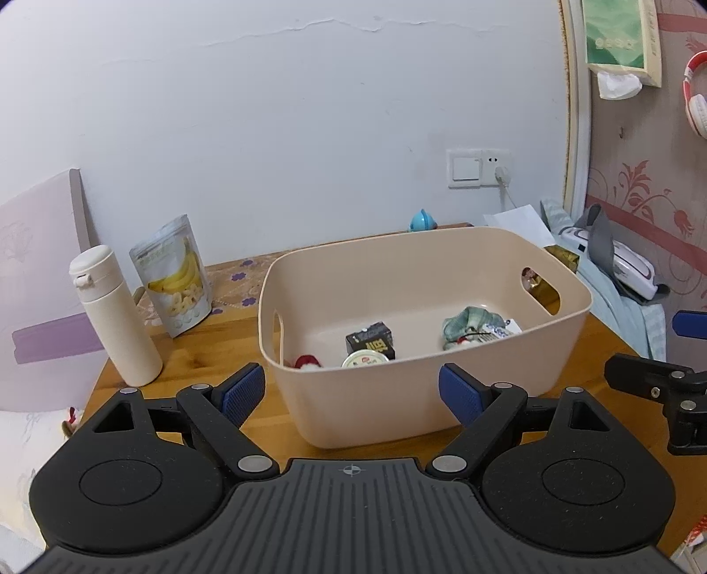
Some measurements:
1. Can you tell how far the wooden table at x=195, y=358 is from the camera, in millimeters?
400 millimeters
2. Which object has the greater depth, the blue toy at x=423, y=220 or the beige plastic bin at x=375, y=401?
the blue toy
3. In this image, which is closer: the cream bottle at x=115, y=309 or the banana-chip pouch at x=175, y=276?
the cream bottle
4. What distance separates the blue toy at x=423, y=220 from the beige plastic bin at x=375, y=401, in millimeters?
454 millimeters
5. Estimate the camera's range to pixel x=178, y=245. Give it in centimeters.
43.8 centimeters
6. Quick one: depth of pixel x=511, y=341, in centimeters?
21.2 centimeters
